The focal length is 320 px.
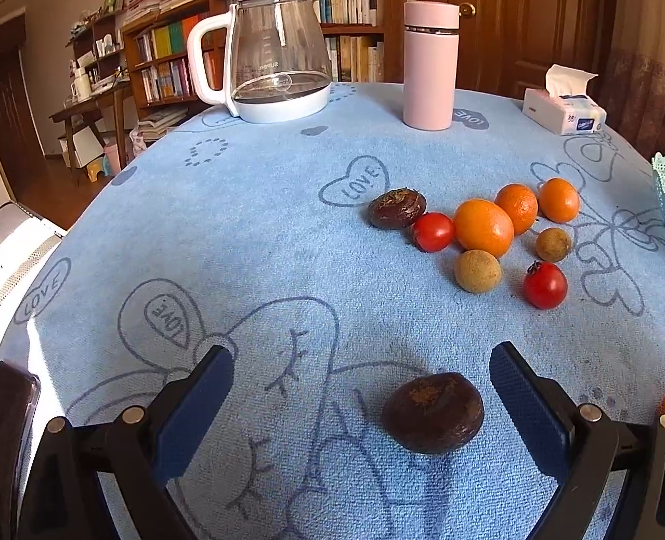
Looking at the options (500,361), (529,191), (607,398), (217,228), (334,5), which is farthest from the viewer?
(334,5)

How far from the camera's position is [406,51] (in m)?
0.302

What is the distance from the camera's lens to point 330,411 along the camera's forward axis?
0.141 m

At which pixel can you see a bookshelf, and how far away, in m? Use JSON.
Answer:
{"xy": [219, 1], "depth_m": 0.991}

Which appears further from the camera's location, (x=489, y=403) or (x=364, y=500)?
(x=489, y=403)

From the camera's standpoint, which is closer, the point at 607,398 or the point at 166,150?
the point at 607,398

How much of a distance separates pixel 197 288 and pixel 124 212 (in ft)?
0.484

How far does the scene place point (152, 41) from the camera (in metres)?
1.311

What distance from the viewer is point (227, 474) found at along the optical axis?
11.8 centimetres

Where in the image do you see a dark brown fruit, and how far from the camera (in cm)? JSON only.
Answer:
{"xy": [433, 412], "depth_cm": 11.1}

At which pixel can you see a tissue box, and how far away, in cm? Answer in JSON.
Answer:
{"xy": [564, 110], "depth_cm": 32.1}

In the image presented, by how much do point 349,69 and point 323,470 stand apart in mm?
1306

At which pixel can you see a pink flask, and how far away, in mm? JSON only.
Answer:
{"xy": [430, 66], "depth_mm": 296}

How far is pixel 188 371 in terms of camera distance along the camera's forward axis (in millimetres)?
157

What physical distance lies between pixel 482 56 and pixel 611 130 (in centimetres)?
85.8

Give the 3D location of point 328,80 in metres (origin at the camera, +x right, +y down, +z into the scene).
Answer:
(-0.011, -0.270, 0.399)

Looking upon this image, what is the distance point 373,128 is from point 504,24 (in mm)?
1104

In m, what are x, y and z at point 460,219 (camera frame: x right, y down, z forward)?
(0.084, -0.033, 0.198)

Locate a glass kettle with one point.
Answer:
[274, 63]

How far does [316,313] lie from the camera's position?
0.602 ft

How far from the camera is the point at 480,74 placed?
1.030 m

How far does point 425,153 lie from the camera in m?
0.305
